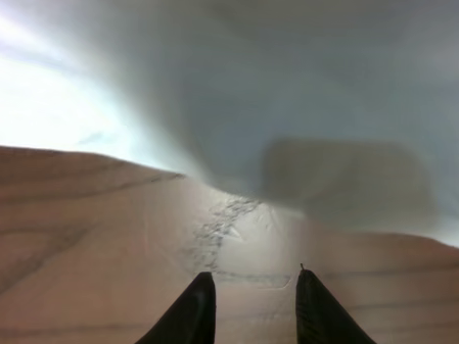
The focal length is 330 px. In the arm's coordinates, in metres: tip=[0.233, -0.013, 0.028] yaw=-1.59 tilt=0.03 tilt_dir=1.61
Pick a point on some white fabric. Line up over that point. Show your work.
White fabric: pixel (372, 109)
Spot straight below the gripper: (258, 218)
Gap right in the image ≈ 0.039 m
Gap up in the image ≈ 0.045 m
Image right, in the arm's axes = (cos(yaw), sin(yaw)) = (cos(-1.59), sin(-1.59)) = (-0.019, -1.000)
Image up, in the arm's axes = (-sin(yaw), cos(yaw)) = (1.000, -0.019)
Move = gap right × image right + gap up × image up = 0.039 × (-0.019, -1.000) + 0.045 × (1.000, -0.019) = (0.044, -0.040) m
Goal = tip + move = (0.233, -0.013) + (0.044, -0.040) = (0.277, -0.053) m
Distance to move = √(0.044² + (-0.040)²) = 0.059 m
Lined up before the move (within 0.02 m)? 0.059 ≥ 0.02, so no
